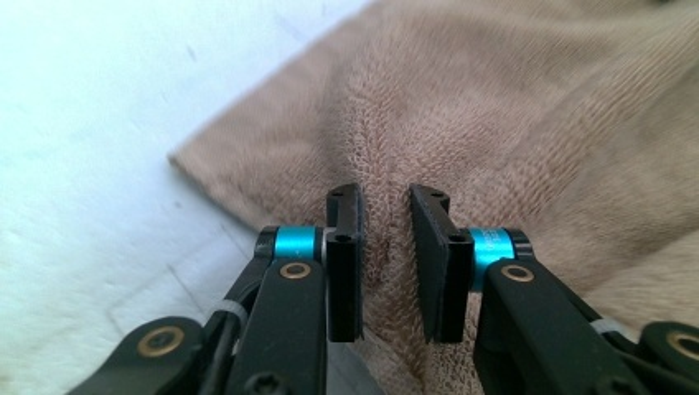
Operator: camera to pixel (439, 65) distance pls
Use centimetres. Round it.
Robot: 15 cm
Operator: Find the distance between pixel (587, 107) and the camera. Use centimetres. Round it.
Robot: 14 cm
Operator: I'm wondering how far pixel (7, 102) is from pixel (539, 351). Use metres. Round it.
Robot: 0.17 m
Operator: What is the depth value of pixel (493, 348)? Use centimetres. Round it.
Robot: 7 cm
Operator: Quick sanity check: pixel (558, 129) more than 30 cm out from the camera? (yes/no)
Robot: No
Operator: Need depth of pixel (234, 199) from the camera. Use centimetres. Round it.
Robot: 10 cm
